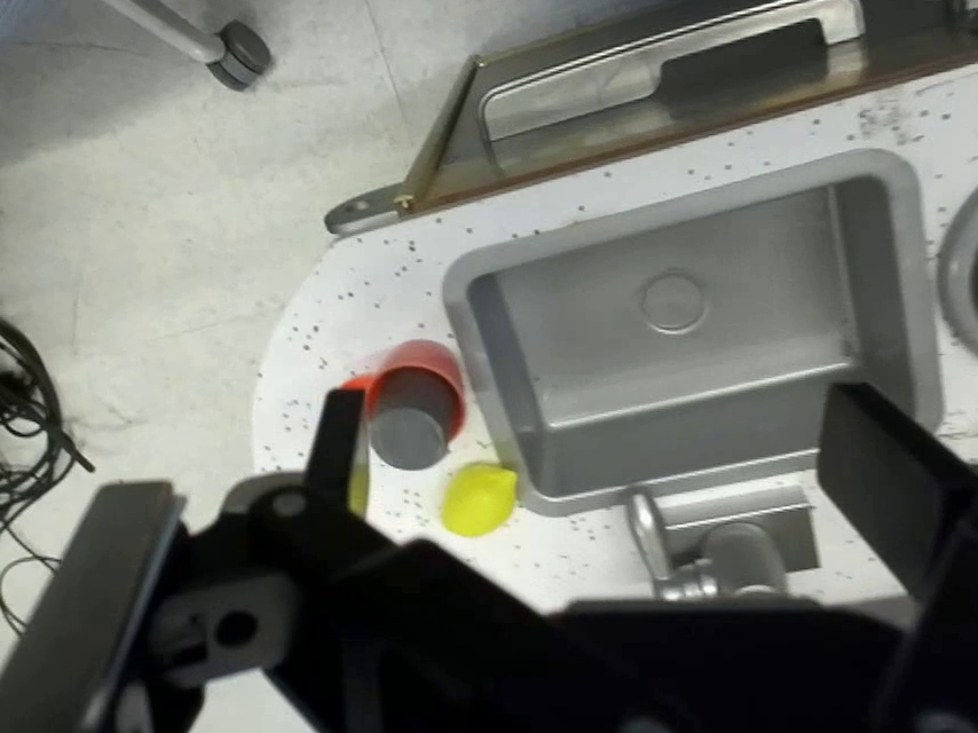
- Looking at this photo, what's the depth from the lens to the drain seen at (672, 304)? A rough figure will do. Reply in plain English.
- 0.53 meters.
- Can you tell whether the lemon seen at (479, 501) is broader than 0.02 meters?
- yes
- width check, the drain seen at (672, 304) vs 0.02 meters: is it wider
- yes
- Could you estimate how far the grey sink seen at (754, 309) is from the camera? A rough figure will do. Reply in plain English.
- I'd estimate 0.52 meters.
